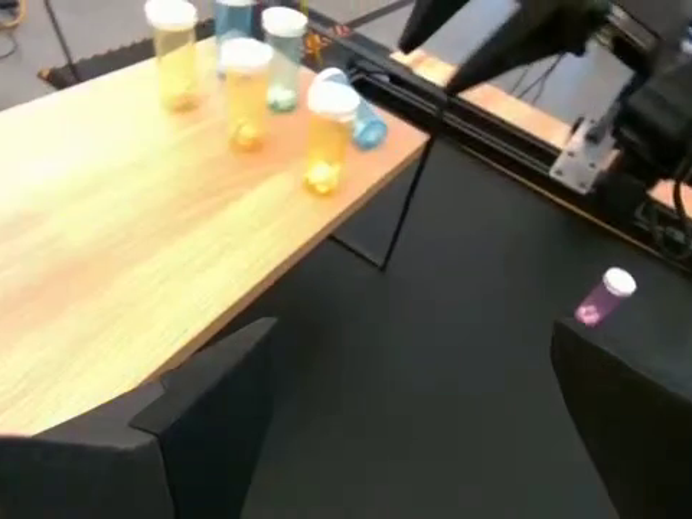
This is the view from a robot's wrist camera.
depth of the surface at (131, 42): 215 cm.
the surface at (250, 296) z distance from camera: 24 cm.
dist the surface at (23, 315) to the surface at (131, 42): 234 cm.
shallower of the surface at (23, 315) and the surface at (433, 121): The surface at (23, 315).
point-to-point distance the surface at (470, 77)–the surface at (150, 270): 20 cm.
the surface at (591, 153) depth (from camera): 59 cm.
depth at the surface at (470, 77): 25 cm.
the surface at (150, 270) camera distance: 23 cm.
